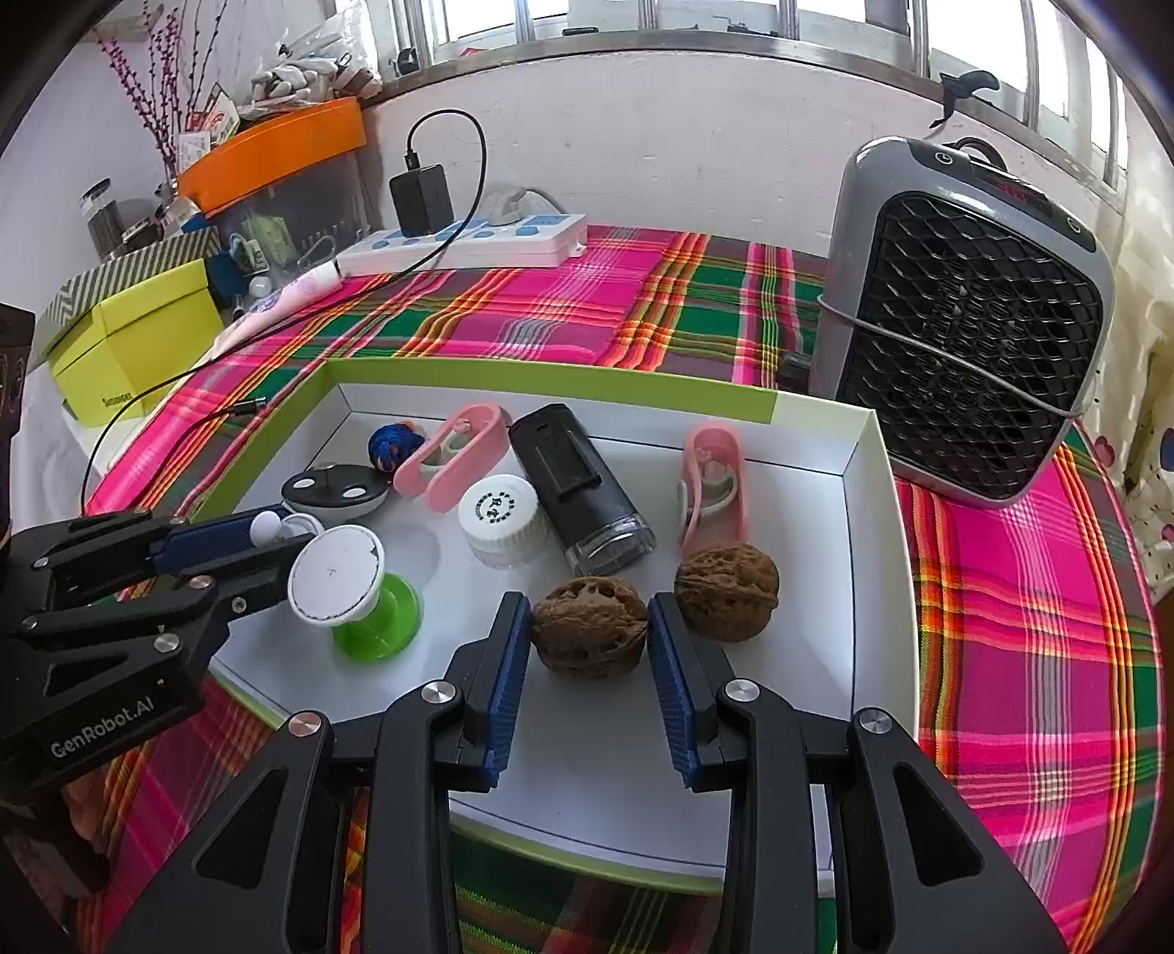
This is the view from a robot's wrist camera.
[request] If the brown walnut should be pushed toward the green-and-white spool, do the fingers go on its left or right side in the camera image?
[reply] Right
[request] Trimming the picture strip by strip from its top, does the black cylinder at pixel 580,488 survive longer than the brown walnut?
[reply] No
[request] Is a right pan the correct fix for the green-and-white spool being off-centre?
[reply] No
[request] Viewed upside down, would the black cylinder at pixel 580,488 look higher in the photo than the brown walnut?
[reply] No
